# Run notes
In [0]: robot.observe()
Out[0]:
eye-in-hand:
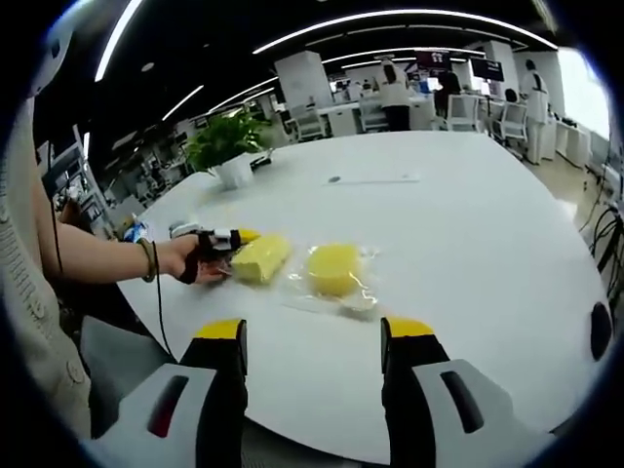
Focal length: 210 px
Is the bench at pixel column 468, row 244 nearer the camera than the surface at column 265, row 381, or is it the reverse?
The surface at column 265, row 381

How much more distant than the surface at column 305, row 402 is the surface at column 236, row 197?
57.2 cm

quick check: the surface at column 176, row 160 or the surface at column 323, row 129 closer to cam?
The surface at column 323, row 129

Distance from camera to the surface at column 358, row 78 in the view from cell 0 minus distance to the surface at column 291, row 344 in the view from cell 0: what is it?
459.9 cm

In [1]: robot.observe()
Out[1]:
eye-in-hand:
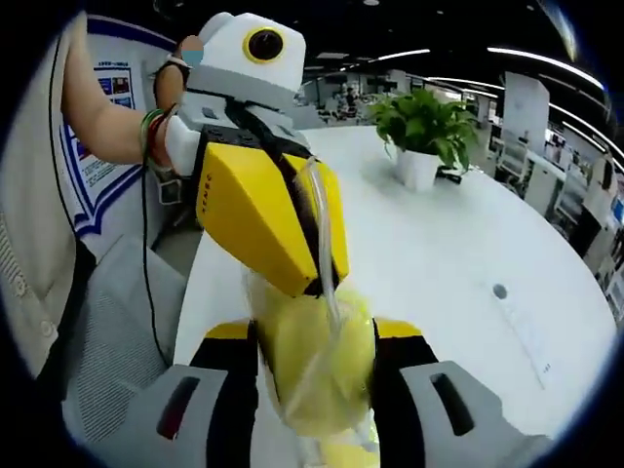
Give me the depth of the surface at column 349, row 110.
514.5 cm

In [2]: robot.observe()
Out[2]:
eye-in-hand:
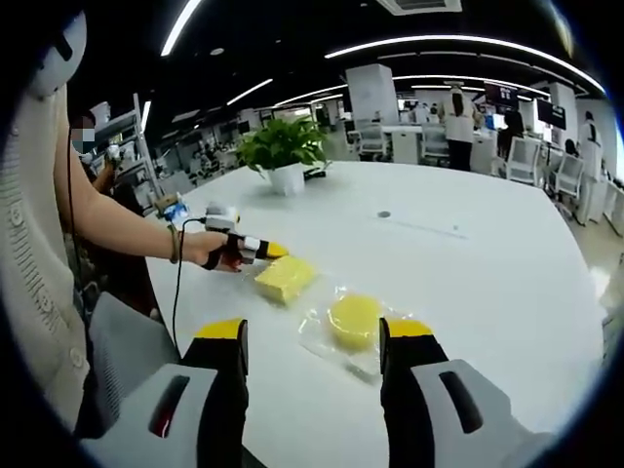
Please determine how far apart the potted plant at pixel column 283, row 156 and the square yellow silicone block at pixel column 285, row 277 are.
54.3 cm

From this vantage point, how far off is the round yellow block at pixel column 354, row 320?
26.0 cm

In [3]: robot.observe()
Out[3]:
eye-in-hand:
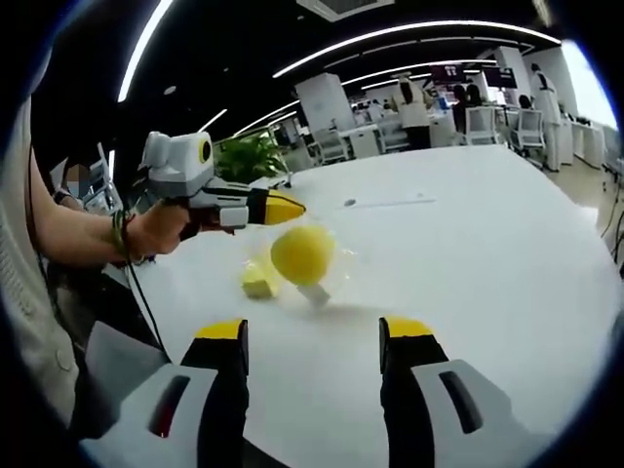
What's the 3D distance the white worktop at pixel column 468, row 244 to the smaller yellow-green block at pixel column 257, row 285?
38.7 cm

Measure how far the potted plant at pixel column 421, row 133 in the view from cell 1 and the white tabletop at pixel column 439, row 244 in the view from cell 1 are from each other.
29.5 cm

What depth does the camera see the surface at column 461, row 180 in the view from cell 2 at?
69.8 cm

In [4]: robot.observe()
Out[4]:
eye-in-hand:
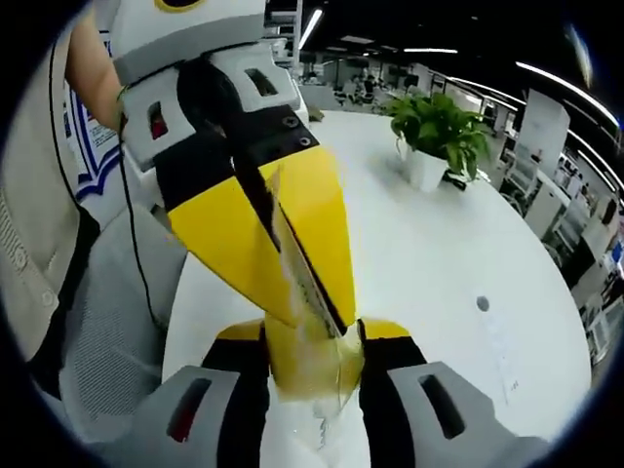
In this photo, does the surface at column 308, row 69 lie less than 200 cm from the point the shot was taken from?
Nope

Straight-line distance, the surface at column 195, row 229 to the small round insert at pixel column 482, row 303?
48.7 cm

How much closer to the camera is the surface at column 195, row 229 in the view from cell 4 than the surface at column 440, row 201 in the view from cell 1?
48.4 cm

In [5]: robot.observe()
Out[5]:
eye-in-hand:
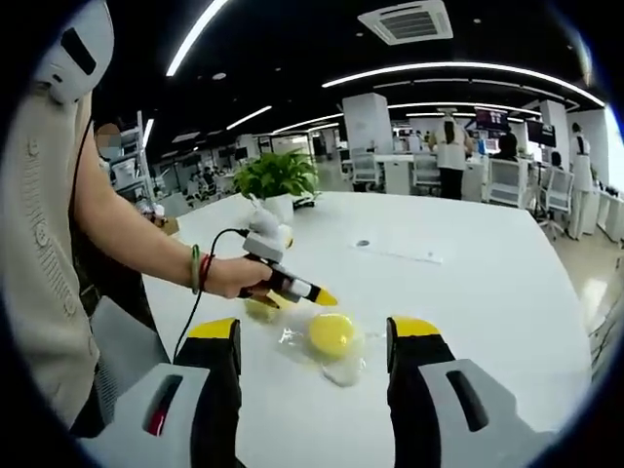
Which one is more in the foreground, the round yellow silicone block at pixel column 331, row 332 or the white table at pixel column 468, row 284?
The round yellow silicone block

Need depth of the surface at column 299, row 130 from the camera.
551.2 cm

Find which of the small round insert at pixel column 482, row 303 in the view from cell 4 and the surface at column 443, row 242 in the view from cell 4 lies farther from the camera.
The surface at column 443, row 242 in the view from cell 4

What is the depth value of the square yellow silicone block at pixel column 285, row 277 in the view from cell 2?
36.4 cm

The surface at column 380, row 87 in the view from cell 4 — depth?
446.6 cm

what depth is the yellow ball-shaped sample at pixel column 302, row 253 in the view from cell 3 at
25.1 cm

